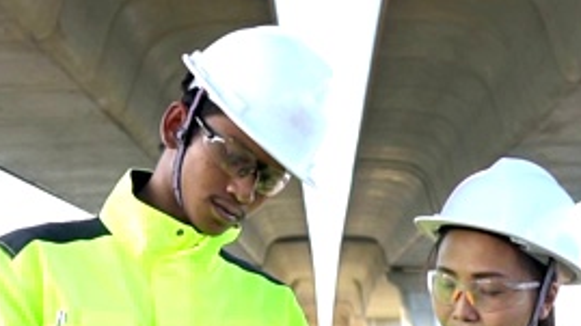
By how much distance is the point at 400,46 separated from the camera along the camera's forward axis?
17.2 m

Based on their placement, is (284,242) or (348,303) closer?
(284,242)

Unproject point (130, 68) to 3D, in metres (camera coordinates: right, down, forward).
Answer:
(-2.10, -1.24, 15.97)

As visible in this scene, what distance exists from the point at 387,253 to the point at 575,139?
25136 mm

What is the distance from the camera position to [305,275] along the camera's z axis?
5702 centimetres

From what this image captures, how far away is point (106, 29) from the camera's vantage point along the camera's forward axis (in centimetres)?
1443

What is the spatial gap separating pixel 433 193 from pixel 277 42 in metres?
24.3

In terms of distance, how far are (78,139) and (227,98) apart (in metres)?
16.4

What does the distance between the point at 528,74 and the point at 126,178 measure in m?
13.6

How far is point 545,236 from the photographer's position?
2.67 metres

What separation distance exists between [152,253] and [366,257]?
45321mm

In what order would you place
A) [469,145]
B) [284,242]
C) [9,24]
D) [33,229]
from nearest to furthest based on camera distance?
[33,229]
[9,24]
[469,145]
[284,242]

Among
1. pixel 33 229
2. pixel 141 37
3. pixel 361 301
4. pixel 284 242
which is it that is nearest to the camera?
pixel 33 229

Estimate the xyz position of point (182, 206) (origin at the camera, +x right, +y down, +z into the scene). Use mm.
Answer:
(-216, 87, 2405)

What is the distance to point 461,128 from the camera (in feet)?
67.0

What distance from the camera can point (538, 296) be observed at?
8.86 feet

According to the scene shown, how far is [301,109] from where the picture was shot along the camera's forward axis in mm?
2499

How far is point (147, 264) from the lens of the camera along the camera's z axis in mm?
2316

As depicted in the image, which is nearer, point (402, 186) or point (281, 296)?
point (281, 296)

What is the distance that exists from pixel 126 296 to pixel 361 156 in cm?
2437

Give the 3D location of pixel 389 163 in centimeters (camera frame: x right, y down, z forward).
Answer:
(222, 0, 2666)

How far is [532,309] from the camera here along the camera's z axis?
268 centimetres

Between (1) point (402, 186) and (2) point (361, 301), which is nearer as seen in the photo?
(1) point (402, 186)
